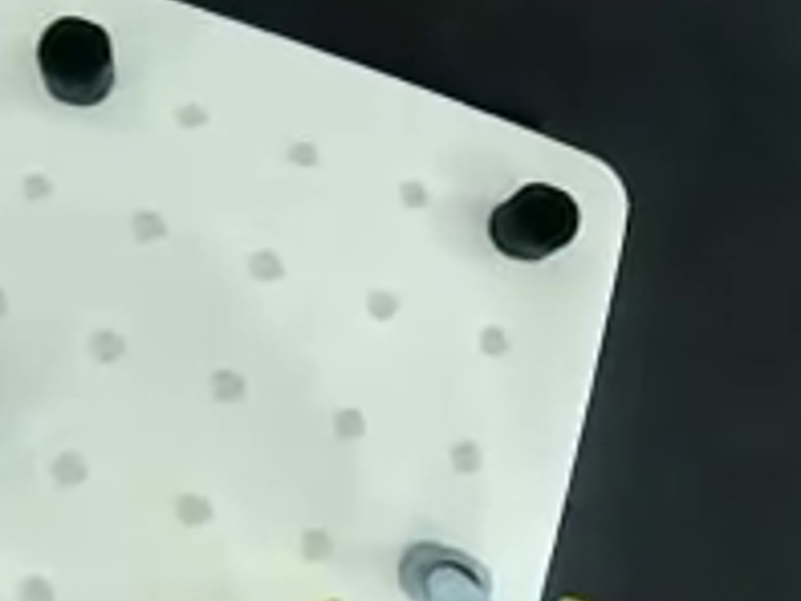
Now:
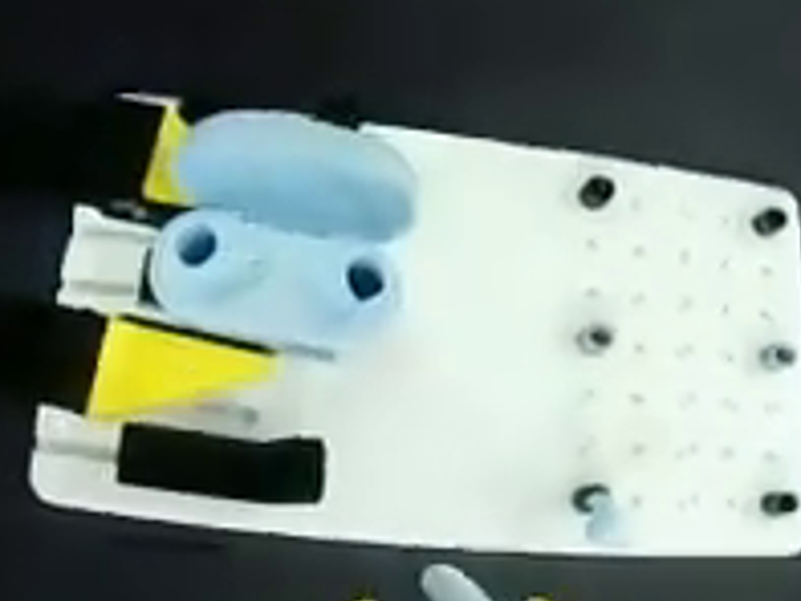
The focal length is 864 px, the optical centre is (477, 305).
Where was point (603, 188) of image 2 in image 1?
[91, 55]
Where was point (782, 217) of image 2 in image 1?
[570, 219]
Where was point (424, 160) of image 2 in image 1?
out of view
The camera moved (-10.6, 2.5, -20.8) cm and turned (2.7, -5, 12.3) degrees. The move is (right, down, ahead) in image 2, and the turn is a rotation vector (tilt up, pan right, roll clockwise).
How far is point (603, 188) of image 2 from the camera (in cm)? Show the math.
In image 1: (91, 55)
Lens distortion: too large to triangulate
Depth by eye ≈ 33.7 cm
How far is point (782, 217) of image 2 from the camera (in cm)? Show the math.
In image 1: (570, 219)
Lens distortion: too large to triangulate
Depth by eye ≈ 35.3 cm
